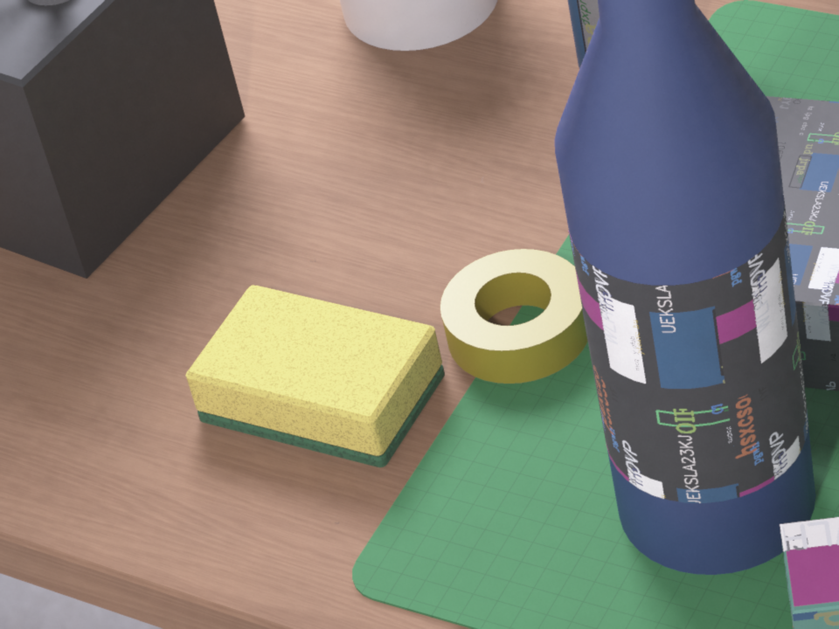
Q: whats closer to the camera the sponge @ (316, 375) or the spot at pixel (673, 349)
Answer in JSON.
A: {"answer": "spot at pixel (673, 349)"}
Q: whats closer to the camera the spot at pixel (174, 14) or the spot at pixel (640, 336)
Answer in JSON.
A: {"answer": "spot at pixel (640, 336)"}
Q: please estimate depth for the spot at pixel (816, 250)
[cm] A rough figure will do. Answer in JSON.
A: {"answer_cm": 114}
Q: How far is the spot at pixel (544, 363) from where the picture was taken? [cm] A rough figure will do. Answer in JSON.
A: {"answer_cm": 117}
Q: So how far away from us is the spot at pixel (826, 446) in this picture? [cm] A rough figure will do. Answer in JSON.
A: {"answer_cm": 112}
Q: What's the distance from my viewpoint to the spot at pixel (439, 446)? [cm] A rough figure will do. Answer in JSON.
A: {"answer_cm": 116}
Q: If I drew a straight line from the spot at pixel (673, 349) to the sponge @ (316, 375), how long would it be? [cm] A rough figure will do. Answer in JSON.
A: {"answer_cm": 20}
